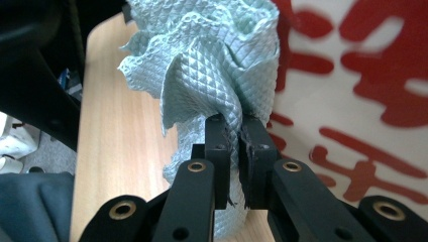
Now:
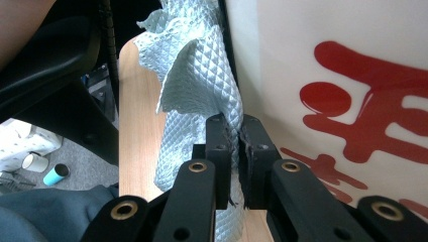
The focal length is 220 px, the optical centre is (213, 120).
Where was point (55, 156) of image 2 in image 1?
[30, 159]
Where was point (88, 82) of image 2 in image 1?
[68, 83]
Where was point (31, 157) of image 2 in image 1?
[4, 160]
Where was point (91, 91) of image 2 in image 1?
[71, 92]
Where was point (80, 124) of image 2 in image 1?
[43, 108]
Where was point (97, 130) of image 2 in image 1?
[63, 116]
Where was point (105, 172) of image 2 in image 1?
hidden
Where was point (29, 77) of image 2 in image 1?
out of view
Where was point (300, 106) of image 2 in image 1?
moved
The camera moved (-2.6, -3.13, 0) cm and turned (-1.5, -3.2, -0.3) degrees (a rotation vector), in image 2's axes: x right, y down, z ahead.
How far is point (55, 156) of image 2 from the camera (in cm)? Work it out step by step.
In image 1: (30, 159)
Lens distortion: small
Corrected for the turn = (30, 159) rotated by (1.5, 3.2, 0.3) degrees = (50, 151)
Disparity in x = 50 - 55 = -5 px, too small to triangulate
Depth by eye ~ 125.6 cm
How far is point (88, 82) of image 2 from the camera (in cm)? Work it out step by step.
In image 1: (68, 83)
Lens distortion: small
Corrected for the turn = (68, 83) rotated by (1.5, 3.2, 0.3) degrees = (85, 78)
Disparity in y = 78 - 82 = -4 px, too small to triangulate
Depth by eye ~ 145.7 cm
